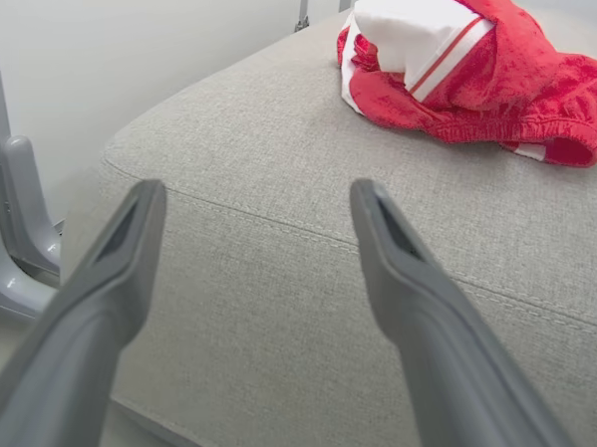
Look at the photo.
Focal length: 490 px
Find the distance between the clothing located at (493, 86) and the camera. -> The clothing located at (493, 86) sits about 0.313 meters away.
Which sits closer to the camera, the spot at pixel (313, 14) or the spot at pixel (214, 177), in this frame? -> Closer: the spot at pixel (214, 177)
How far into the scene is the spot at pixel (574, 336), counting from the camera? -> It's about 0.269 meters away.
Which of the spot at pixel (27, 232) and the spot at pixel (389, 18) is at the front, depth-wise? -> The nearer one is the spot at pixel (389, 18).
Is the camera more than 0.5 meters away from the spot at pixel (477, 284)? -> No
